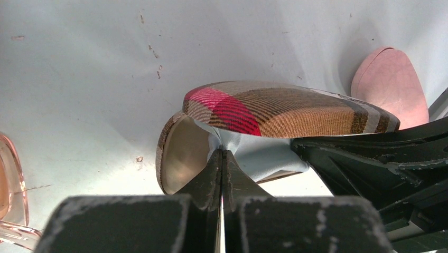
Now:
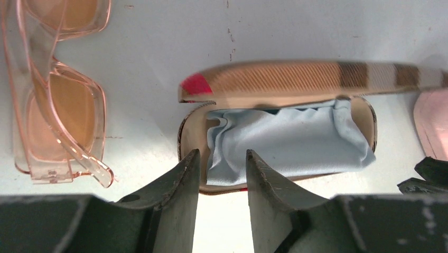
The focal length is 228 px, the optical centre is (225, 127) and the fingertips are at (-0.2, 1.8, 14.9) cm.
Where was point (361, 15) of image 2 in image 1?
[285, 10]
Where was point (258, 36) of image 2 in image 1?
[184, 47]
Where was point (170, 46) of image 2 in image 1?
[84, 75]
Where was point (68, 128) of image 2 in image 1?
out of view
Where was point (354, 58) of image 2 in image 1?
[289, 54]
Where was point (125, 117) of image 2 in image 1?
[48, 162]
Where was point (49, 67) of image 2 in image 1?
out of view
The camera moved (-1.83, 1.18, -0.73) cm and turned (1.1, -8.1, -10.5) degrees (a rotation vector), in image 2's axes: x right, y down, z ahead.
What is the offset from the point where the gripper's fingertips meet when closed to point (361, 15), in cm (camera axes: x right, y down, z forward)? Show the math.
Same point in image 1: (285, 10)
Lens distortion: small
With the camera's turn undone = (285, 10) rotated by (-1.1, 8.1, 10.5) degrees = (342, 26)
Parallax in x = 342 − 361 = -19 px
Pixels from centre = 342 − 225 = 117 px
Depth = (focal length × move right − pixels from centre × move ahead) / parallax = (228 × (-1.83) − 117 × (-0.73)) / (-19) = (-417.24 − (-85.41)) / (-19) = -331.83 / (-19) = 17.5 cm
Right of the camera ≈ 10.6 cm
Down from the camera ≈ -8.8 cm
From the fingertips = (right, down, depth) − fingertips = (10.6, -8.8, 17.5) − (-0.2, 1.8, 14.9) = (10.8, -10.6, 2.6) cm
Is that point where the fingertips would close? no
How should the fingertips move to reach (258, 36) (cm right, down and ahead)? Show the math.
Same point in image 1: (184, 47)
Lens distortion: small
With the camera's turn undone = (184, 47) rotated by (-1.1, 8.1, 10.5) degrees = (231, 50)
Parallax in x = 231 − 258 = -27 px
Pixels from centre = 231 − 225 = 6 px
Depth = (focal length × move right − pixels from centre × move ahead) / parallax = (228 × (-1.83) − 6 × (-0.73)) / (-27) = (-417.24 − (-4.38)) / (-27) = -412.86 / (-27) = 15.3 cm
Right of the camera = (x − centre x) × depth / focal length = (258 − 225) × 15.3 / 228 = 2.2 cm
Down from the camera = (y − centre y) × depth / focal length = (36 − 127) × 15.3 / 228 = -6.1 cm
From the fingertips = (right, down, depth) − fingertips = (2.2, -6.1, 15.3) − (-0.2, 1.8, 14.9) = (2.4, -7.9, 0.4) cm
Is that point where the fingertips would close? no
